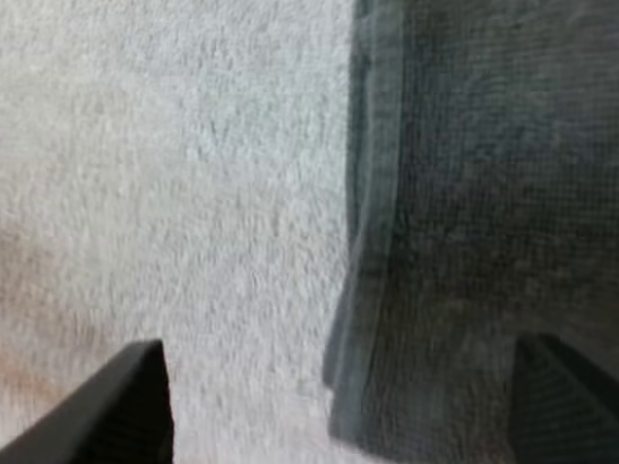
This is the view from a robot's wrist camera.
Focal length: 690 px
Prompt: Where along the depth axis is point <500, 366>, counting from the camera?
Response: about 0.19 m

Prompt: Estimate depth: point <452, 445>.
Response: about 0.20 m

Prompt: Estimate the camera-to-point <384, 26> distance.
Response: about 0.20 m

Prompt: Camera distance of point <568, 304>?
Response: about 0.18 m

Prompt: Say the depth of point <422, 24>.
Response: about 0.19 m

